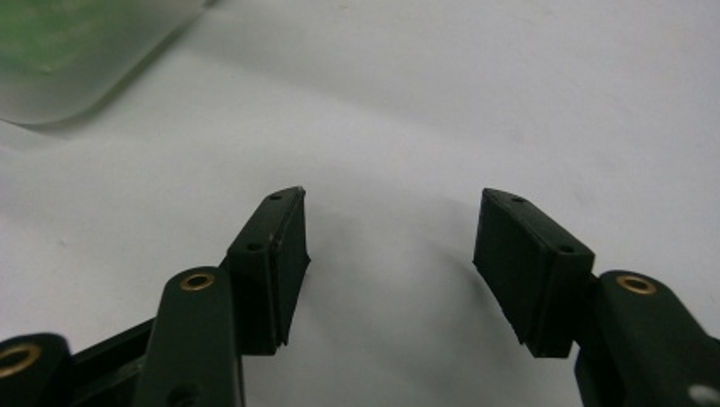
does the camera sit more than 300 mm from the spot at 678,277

no

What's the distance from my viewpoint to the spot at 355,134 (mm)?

139 mm

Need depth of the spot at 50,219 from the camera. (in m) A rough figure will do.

0.12 m

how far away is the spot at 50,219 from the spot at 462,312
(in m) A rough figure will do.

0.13 m

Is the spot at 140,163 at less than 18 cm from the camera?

yes

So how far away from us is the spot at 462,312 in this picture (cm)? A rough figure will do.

10 cm

